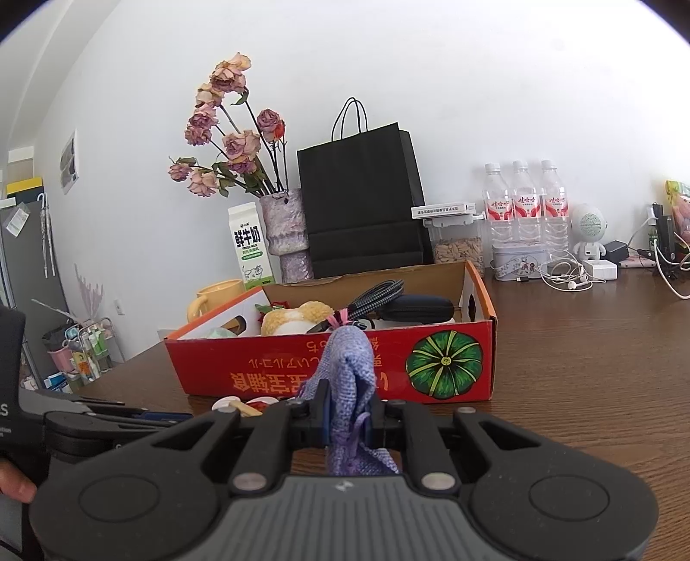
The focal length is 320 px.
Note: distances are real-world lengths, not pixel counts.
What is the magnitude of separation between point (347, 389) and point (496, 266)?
0.527m

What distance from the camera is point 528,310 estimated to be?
15.30 inches

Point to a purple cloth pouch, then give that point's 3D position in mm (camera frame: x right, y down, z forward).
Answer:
[349,367], at (1, 20, 115)

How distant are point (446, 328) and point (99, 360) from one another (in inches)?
75.73

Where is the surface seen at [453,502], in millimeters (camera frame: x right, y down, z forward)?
(20, 35, 49)

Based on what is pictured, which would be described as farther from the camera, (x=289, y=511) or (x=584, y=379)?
(x=584, y=379)

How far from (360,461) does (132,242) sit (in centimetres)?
151.6

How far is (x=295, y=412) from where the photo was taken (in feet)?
0.310

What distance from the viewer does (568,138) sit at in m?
0.492

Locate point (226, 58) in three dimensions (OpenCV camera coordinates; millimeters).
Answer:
(-385, -810, 735)

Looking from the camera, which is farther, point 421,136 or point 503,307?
point 421,136

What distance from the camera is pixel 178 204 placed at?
1.002 m

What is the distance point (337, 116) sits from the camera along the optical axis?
2.254 feet

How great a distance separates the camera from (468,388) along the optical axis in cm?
23.4

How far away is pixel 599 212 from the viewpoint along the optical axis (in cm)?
47.5

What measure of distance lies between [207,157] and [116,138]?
74.0cm

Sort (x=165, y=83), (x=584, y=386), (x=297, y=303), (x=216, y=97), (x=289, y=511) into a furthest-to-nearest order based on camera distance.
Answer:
(x=165, y=83) → (x=216, y=97) → (x=297, y=303) → (x=584, y=386) → (x=289, y=511)

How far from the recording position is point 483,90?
0.534m
